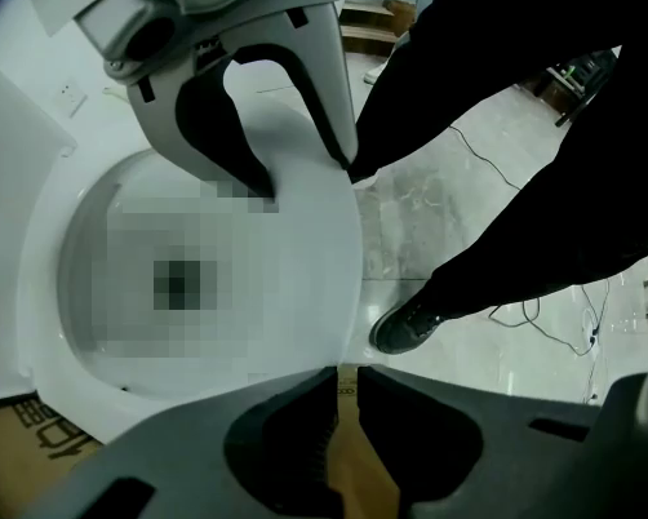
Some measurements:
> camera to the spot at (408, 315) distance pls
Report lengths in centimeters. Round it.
44 centimetres.
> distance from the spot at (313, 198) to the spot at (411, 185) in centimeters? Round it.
57 centimetres.
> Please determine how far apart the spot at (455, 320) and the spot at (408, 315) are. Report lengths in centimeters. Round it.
20 centimetres.
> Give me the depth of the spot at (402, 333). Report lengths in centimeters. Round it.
44 centimetres.
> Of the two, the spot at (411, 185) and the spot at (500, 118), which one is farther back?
The spot at (500, 118).
